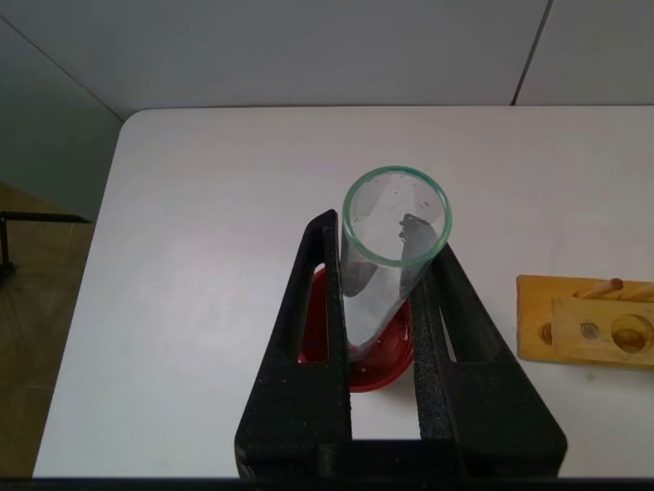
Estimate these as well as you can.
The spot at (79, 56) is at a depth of 39 centimeters.
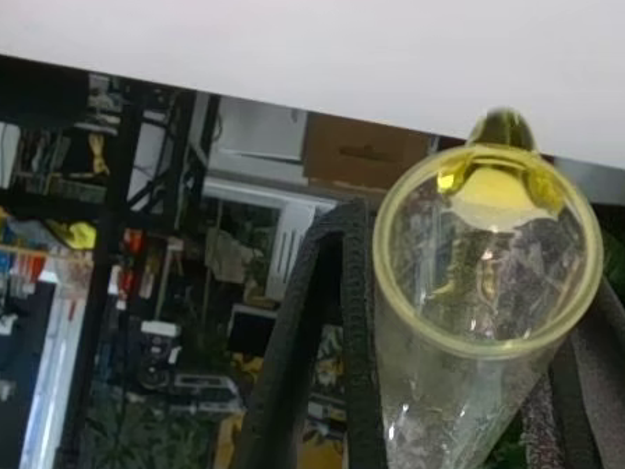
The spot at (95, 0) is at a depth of 39 centimeters.
